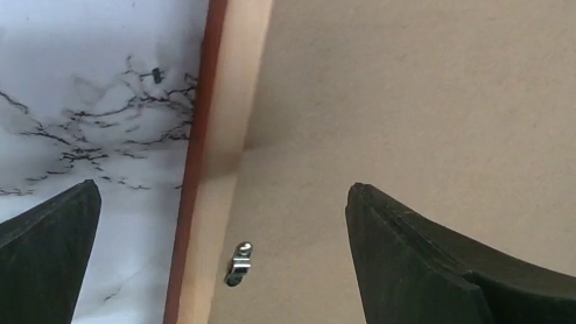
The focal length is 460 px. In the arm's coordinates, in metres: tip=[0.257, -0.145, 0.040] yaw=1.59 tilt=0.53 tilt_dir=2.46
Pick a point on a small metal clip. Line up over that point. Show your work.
Small metal clip: pixel (239, 266)
Spot straight below the gripper: (213, 176)
Offset right in the picture ≈ 0.014 m
Offset up in the picture ≈ -0.056 m
Picture right, in the arm's axes = (cos(yaw), sin(yaw)) = (cos(1.59), sin(1.59)) = (-0.019, 1.000)
Picture up, in the arm's axes = (-sin(yaw), cos(yaw)) = (-1.000, -0.019)
Move = offset right * picture right + offset up * picture up = 0.014 * (-0.019, 1.000) + (-0.056) * (-1.000, -0.019) = (0.056, 0.015) m
New position = tip + move = (0.257, -0.145) + (0.056, 0.015) = (0.313, -0.130) m
Length of the move = sqrt(0.056^2 + 0.015^2) = 0.058 m
Lined up before moving (within 0.02 m)? 0.058 >= 0.02, so no
